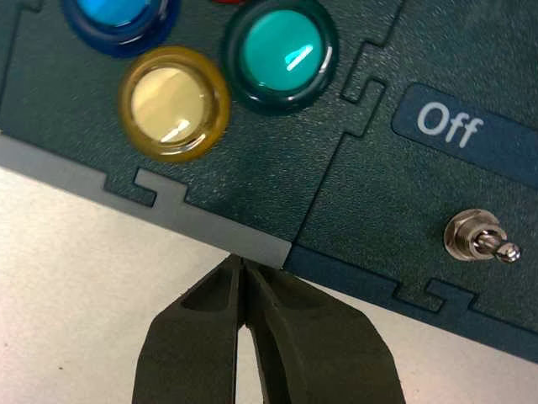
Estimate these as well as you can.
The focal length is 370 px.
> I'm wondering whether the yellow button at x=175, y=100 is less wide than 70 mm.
Yes
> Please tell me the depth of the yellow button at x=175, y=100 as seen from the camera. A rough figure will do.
104 mm
